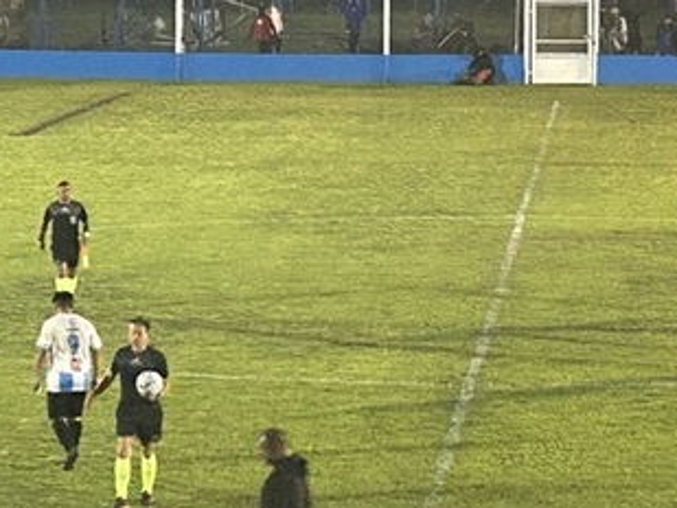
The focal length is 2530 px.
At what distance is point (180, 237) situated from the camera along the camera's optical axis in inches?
1576

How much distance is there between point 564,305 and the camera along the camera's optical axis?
33043 mm

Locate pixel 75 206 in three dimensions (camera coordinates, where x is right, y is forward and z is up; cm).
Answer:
(-325, 3162, 58)

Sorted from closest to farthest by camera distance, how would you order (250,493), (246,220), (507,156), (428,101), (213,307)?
(250,493)
(213,307)
(246,220)
(507,156)
(428,101)

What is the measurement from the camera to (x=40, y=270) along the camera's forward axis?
120 feet

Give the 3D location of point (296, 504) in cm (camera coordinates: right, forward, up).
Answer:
(-27, 1616, -160)

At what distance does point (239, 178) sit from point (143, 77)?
20.9 metres

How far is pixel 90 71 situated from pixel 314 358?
134ft

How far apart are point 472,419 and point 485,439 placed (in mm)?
990

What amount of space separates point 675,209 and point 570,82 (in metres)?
23.2

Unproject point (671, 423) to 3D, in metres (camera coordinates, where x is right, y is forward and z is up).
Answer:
(3.35, 25.27, -1.71)

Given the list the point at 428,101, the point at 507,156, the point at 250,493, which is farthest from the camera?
the point at 428,101

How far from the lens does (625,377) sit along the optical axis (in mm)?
27860

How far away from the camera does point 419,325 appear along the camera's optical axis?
31368 mm

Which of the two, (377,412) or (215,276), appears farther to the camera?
(215,276)

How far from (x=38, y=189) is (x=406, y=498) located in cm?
2505

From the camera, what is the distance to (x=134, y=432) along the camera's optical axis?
69.2ft

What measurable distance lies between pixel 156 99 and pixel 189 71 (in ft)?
20.4

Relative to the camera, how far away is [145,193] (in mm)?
45606

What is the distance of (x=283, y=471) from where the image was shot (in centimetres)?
1614

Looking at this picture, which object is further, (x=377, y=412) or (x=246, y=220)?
(x=246, y=220)

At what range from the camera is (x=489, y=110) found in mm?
59561

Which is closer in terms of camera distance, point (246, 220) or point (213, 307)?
point (213, 307)
